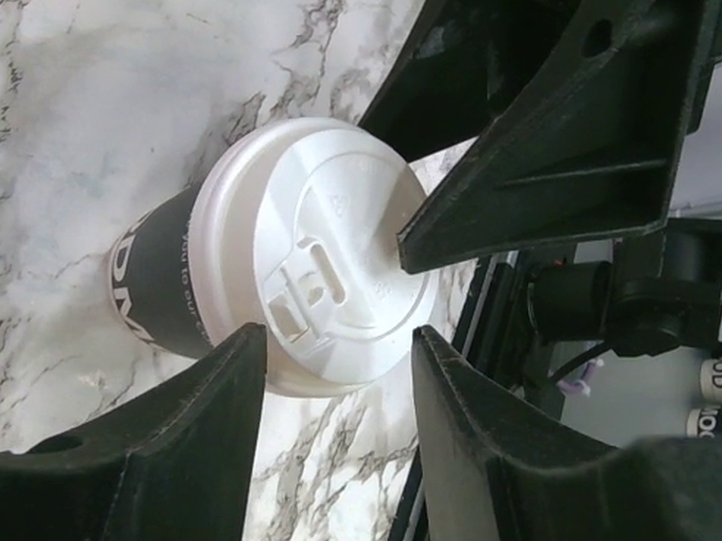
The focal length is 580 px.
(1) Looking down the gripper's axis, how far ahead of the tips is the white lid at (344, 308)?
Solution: Estimated 20 mm.
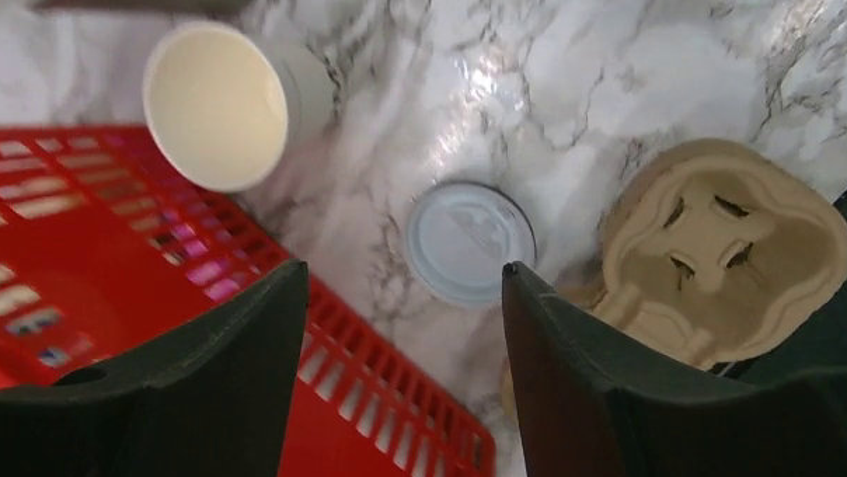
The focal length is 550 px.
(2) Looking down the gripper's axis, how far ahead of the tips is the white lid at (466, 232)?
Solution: Estimated 146 mm.
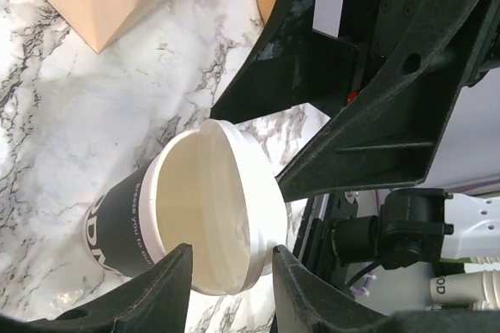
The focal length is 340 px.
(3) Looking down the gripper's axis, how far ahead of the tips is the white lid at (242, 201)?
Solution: Estimated 14 mm.
